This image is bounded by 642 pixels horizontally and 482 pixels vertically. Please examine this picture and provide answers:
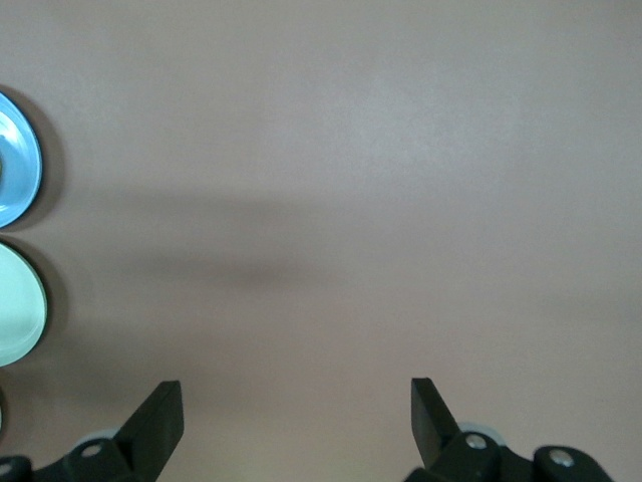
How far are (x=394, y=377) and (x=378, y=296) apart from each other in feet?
0.429

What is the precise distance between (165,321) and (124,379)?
4.61 inches

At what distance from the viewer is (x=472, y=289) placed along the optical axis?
556 millimetres

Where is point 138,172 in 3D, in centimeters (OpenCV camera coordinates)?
(-25.1, -9.6, 52.5)

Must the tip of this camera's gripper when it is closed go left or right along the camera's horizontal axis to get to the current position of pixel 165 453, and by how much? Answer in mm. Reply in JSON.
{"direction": "left", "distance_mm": 44}

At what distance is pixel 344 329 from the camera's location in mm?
569

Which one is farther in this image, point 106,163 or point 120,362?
point 120,362

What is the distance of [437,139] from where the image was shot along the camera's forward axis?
51.4 centimetres

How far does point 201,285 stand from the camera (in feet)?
1.828

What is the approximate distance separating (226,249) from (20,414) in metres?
0.427

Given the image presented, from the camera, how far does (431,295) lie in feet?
1.832

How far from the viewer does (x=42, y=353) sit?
0.580 m

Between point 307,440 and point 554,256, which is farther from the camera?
point 307,440

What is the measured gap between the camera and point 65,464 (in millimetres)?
98

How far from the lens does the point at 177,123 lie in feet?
1.678

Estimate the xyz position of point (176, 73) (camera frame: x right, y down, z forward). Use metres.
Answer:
(-0.191, -0.218, 0.499)

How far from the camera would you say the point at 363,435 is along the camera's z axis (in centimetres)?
60.5

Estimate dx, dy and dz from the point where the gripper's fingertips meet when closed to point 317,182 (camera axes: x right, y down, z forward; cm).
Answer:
(0.3, -14.1, 36.3)

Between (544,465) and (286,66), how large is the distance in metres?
0.502

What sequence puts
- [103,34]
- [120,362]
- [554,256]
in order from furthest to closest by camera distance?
[120,362]
[554,256]
[103,34]

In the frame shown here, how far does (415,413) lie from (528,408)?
0.571 metres

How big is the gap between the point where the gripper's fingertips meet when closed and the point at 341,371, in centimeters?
44.2

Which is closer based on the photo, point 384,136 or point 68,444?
point 384,136

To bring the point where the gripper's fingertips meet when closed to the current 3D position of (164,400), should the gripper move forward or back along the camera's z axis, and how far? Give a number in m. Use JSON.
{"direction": "back", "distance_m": 0.032}

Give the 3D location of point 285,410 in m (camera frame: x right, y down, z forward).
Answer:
(-0.059, 0.258, 0.597)

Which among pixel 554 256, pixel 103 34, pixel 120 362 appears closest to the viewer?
pixel 103 34

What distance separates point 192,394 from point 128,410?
4.15 inches
